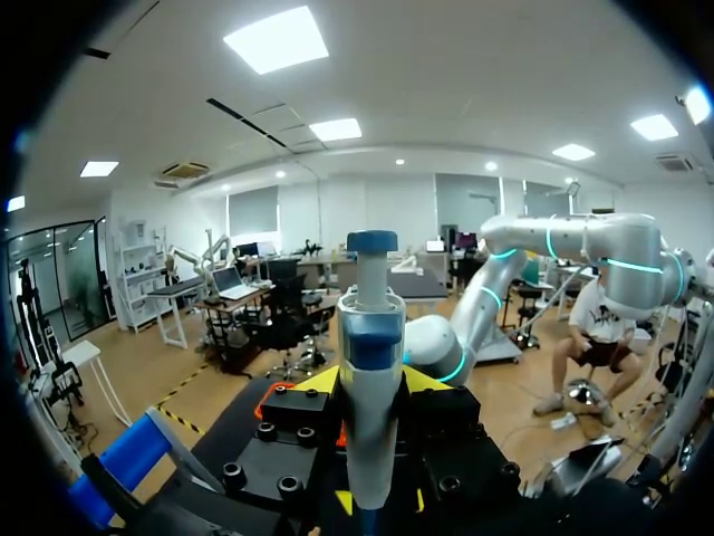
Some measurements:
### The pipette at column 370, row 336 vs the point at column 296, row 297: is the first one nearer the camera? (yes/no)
yes

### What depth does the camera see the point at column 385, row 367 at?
The depth is 0.081 m.

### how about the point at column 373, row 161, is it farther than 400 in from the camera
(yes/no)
no

